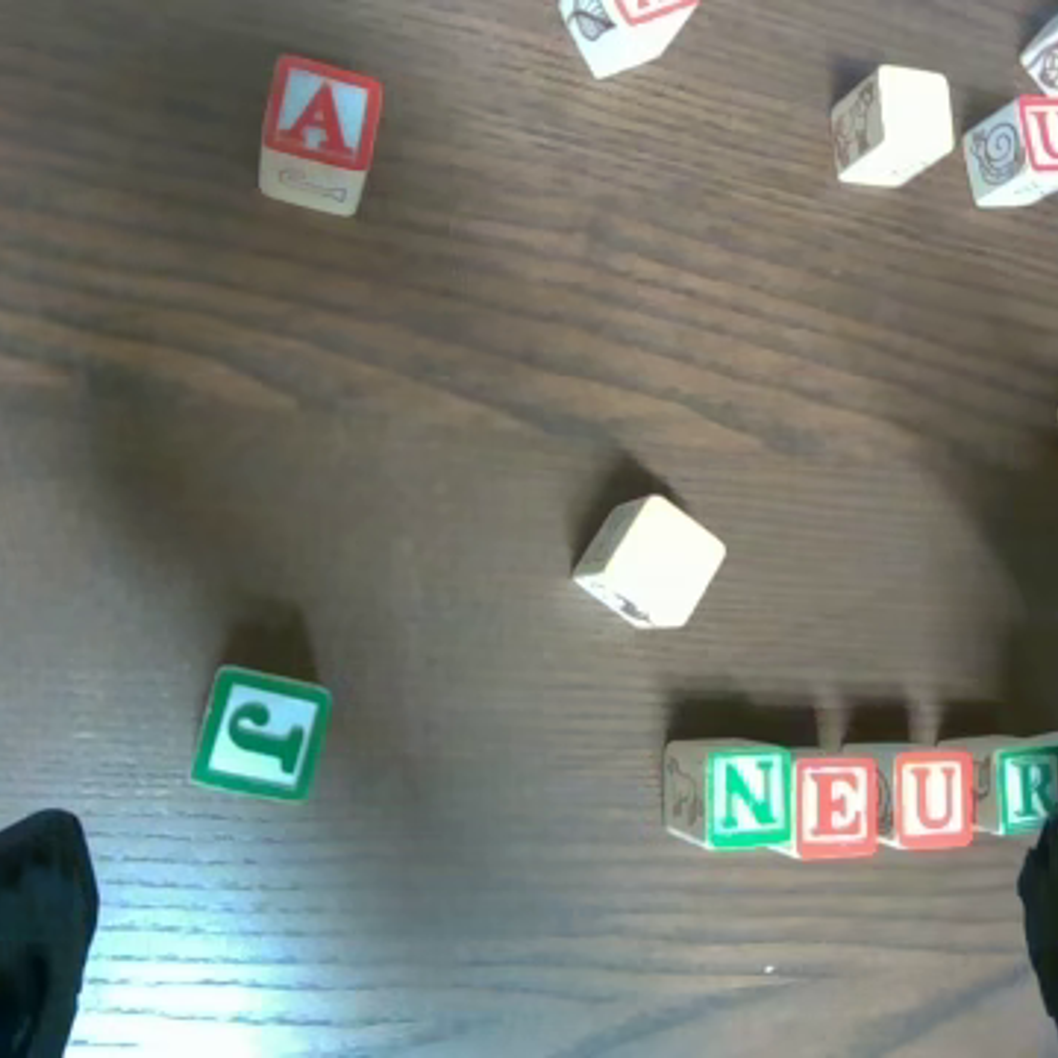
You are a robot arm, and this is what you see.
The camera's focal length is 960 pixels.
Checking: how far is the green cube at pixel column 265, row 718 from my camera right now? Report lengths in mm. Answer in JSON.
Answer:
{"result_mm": 248}
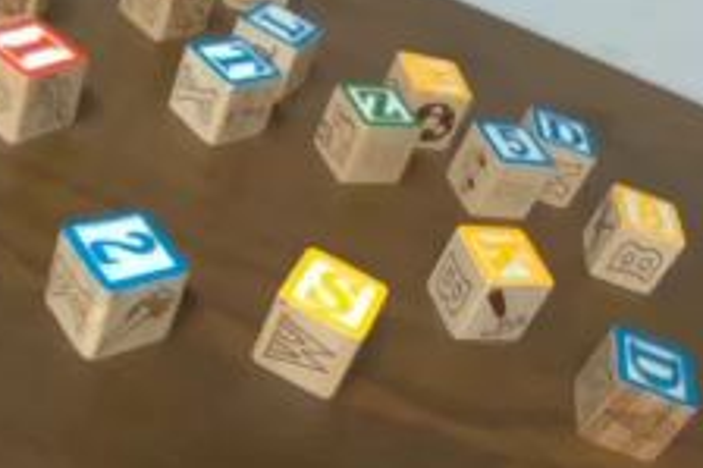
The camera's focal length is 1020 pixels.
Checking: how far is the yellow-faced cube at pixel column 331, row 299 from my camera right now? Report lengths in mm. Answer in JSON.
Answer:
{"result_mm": 319}
